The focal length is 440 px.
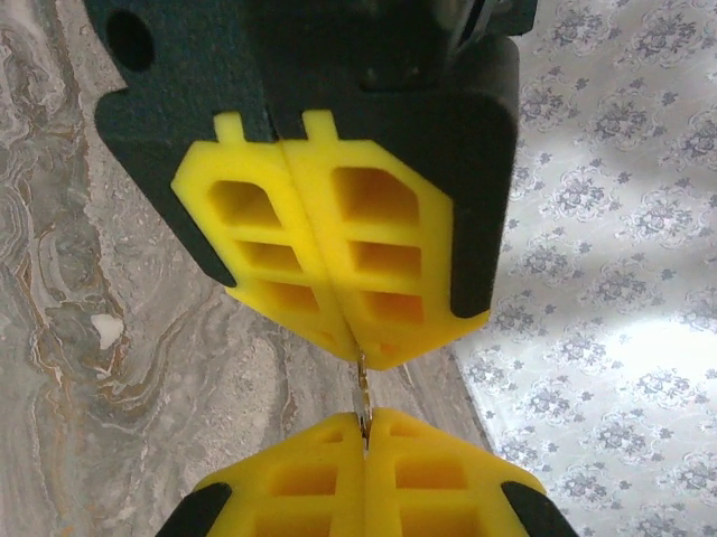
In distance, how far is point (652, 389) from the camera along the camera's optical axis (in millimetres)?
470

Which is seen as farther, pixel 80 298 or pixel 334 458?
pixel 80 298

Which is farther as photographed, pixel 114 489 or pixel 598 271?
pixel 598 271

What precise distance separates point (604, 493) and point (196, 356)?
19.55 inches

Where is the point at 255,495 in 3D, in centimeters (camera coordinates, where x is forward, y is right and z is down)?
(6.2, -1.5, 3.2)

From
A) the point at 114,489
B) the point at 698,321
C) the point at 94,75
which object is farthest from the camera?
the point at 698,321

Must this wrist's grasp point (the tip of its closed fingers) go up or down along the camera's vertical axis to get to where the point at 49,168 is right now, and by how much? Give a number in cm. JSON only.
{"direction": "up", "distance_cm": 9.8}

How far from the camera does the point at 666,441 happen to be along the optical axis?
0.471m

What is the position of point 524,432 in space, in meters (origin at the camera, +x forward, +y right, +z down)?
(0.546, 0.206, 0.207)

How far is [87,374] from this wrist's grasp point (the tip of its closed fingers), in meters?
0.220

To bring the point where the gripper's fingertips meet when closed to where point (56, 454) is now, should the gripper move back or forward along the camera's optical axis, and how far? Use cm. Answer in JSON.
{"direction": "forward", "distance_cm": 12.8}

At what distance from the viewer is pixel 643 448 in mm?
483

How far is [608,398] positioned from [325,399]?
13.13 inches

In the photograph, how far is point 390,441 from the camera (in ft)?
0.252

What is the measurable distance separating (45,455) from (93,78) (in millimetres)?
256

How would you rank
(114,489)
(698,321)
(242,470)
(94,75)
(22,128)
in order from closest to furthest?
(242,470)
(114,489)
(22,128)
(94,75)
(698,321)

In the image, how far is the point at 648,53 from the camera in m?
0.428

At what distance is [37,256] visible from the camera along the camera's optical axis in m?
0.247

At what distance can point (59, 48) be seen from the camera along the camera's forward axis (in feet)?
0.999

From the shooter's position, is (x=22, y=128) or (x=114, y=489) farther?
(x=22, y=128)

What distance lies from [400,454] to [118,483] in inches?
9.21

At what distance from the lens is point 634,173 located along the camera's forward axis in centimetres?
44.8

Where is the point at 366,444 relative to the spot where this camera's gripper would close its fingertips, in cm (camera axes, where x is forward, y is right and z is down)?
(-1.7, 0.0, -0.5)

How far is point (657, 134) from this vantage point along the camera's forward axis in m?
0.434

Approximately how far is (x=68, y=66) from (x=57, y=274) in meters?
0.158

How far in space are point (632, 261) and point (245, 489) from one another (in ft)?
1.651

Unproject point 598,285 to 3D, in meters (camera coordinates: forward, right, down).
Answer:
(0.480, 0.263, 0.020)
